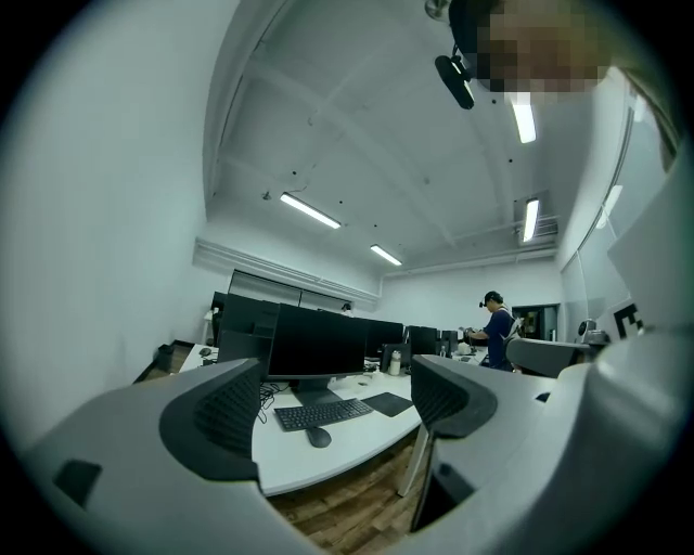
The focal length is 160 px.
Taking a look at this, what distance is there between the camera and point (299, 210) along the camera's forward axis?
341.8cm

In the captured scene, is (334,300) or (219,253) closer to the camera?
(219,253)

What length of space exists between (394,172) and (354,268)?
3.017 meters

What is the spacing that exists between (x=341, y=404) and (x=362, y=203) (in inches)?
127.69

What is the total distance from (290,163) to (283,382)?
3.001 metres

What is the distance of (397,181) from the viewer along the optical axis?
234.5cm

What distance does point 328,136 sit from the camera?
74.11 inches

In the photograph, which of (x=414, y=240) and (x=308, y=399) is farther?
(x=414, y=240)

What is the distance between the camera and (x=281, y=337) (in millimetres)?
642

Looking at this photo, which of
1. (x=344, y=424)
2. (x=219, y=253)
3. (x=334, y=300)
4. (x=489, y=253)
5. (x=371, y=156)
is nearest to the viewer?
(x=344, y=424)

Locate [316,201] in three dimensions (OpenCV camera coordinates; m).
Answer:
(-0.610, -1.572, 3.129)

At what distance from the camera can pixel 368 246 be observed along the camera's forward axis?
4.582m

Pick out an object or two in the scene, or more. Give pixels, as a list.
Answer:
- person (497, 325)
- mouse (317, 437)

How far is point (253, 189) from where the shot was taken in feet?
9.186

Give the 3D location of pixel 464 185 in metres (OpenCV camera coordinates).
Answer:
(2.062, -1.608, 2.264)

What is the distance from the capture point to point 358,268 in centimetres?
497.7

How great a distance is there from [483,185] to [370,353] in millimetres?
3253

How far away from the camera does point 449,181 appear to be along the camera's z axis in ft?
7.454
